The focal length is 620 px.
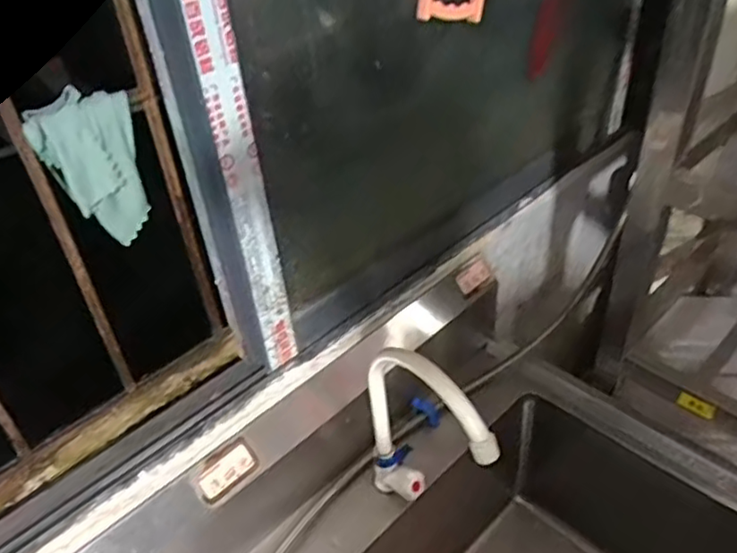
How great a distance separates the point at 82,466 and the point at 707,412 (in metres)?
0.781

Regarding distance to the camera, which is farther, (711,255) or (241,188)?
(711,255)

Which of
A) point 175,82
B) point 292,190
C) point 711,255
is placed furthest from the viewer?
point 711,255

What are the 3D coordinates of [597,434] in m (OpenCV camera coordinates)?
(0.326, 0.225, 0.885)

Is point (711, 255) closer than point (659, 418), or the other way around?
point (659, 418)

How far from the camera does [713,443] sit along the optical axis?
955 millimetres

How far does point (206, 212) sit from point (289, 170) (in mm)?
149

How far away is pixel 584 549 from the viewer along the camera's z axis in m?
1.026

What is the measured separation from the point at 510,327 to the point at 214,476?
2.253 feet

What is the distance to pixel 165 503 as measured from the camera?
2.189 ft

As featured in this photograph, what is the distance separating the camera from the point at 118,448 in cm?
71.0

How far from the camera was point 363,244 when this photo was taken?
2.965ft

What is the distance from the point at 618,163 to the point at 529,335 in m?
0.367

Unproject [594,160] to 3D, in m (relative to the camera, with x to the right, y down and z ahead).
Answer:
(0.409, -0.210, 1.125)

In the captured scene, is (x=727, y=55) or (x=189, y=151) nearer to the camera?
(x=189, y=151)

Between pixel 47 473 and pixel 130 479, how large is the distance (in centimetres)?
11.2

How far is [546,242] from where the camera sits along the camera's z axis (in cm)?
112.1

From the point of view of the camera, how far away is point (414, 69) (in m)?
0.868

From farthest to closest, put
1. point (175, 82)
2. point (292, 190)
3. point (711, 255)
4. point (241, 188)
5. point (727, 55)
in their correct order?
point (711, 255) → point (727, 55) → point (292, 190) → point (241, 188) → point (175, 82)

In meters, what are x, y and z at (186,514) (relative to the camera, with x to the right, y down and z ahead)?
(-0.200, 0.261, 0.682)

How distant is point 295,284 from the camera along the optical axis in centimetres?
75.5

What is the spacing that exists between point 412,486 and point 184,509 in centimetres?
27.6

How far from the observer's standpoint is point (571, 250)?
3.987ft
